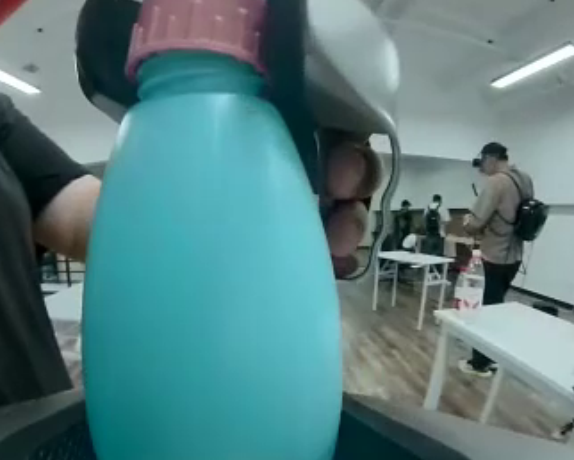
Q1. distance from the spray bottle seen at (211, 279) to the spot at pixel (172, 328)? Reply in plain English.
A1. As the crow flies, the spray bottle seen at (211, 279) to the spot at pixel (172, 328) is 0.7 inches.

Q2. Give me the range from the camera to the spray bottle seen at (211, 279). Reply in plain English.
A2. Looking through the camera, the spray bottle seen at (211, 279) is about 2.9 inches away.

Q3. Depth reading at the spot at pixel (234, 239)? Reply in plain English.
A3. Along the camera's viewing axis, the spot at pixel (234, 239) is 3.0 inches out.

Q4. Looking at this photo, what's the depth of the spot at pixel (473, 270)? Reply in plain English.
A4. From the viewpoint of this photo, the spot at pixel (473, 270) is 46.7 inches away.

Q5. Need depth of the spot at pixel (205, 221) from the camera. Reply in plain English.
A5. The photo places the spot at pixel (205, 221) at a depth of 2.9 inches.

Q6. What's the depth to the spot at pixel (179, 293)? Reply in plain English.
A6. From the viewpoint of this photo, the spot at pixel (179, 293) is 2.8 inches away.

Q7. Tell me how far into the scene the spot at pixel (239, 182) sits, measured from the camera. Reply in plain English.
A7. The camera sees the spot at pixel (239, 182) at a depth of 3.0 inches.

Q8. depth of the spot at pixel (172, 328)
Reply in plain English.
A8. The estimated depth of the spot at pixel (172, 328) from the camera is 2.7 inches.

